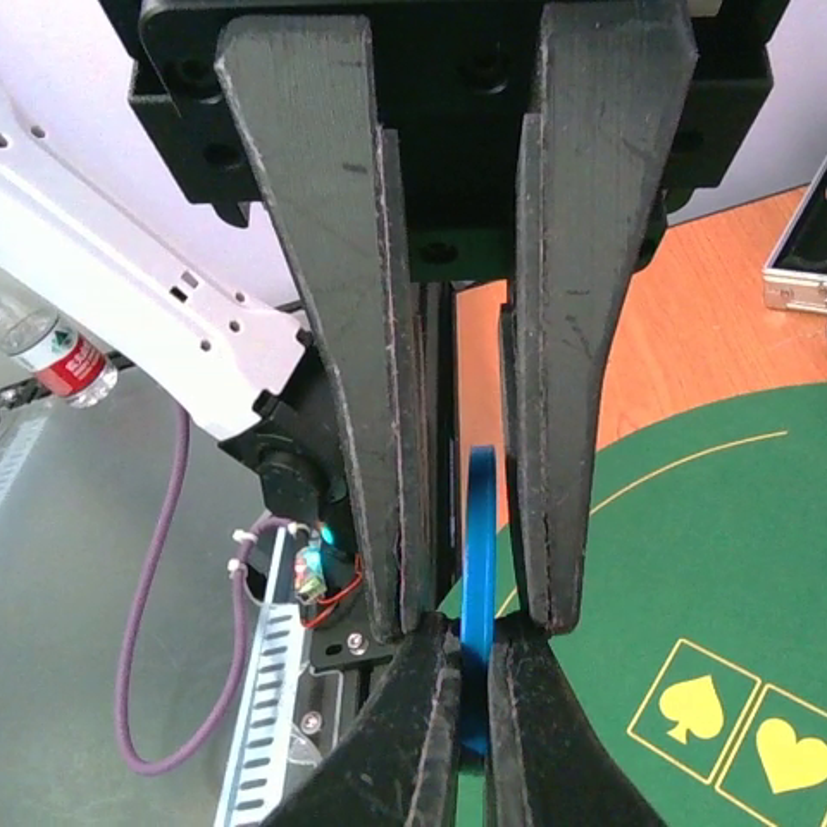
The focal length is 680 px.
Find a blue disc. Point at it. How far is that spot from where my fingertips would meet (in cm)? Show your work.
Where the fingertips would meet: pixel (481, 640), depth ~ 9.6 cm
Blue disc: pixel (478, 581), depth ~ 8.9 cm
Ahead = object depth - fingertip depth = 8.9 - 9.6 = -0.7 cm
Right of the fingertips ~ -0.1 cm
Down from the fingertips ~ -1.0 cm
Distance = sqrt(ahead**2 + right**2 + down**2) = sqrt((-0.7)**2 + (-0.1)**2 + (-1.0)**2) = 1.2 cm
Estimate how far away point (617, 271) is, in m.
0.083
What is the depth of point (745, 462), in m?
0.402
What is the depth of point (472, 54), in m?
0.087
